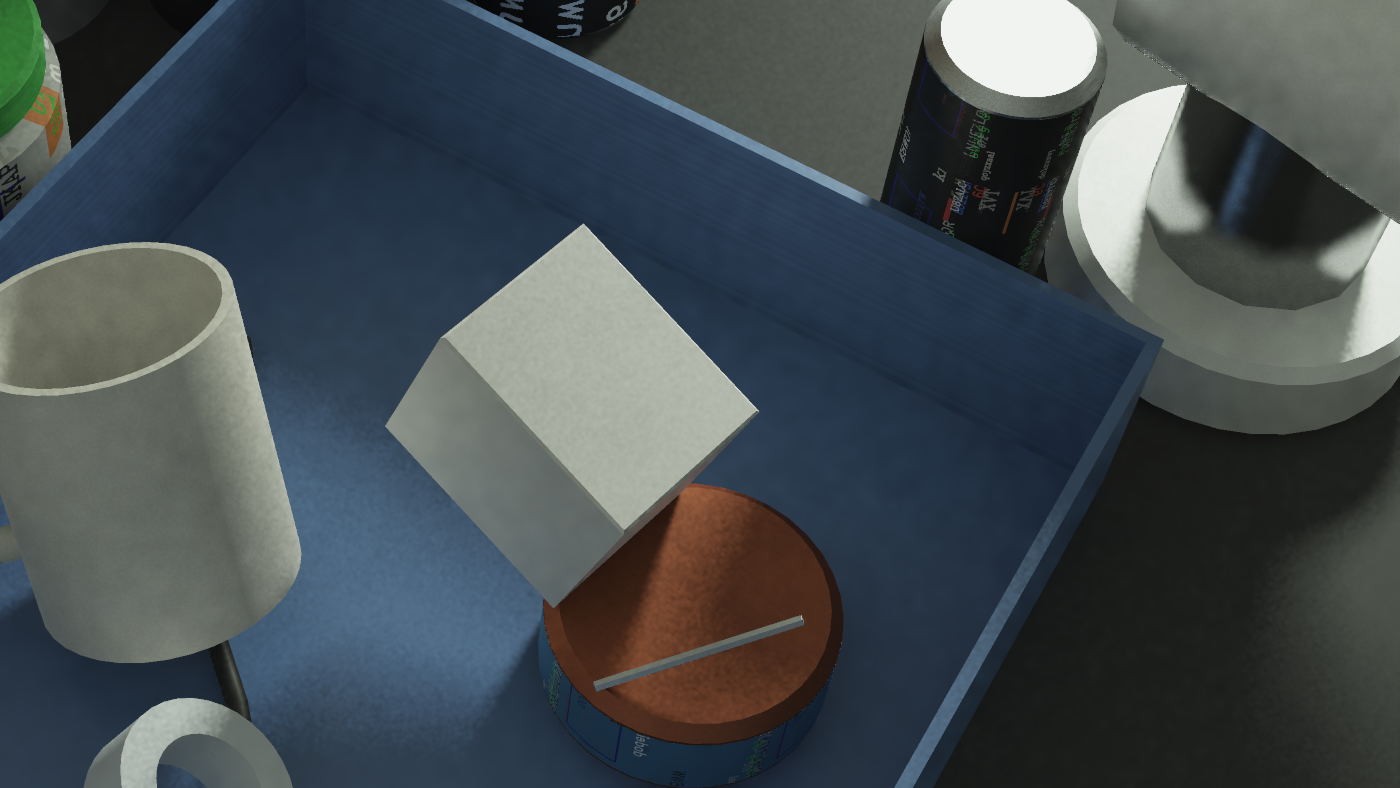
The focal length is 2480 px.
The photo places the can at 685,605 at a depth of 69 cm.
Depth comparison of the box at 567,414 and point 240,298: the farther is point 240,298.
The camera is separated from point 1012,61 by 70 cm.
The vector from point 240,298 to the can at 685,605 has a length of 19 cm.
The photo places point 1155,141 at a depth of 82 cm.
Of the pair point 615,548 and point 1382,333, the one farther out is point 1382,333.
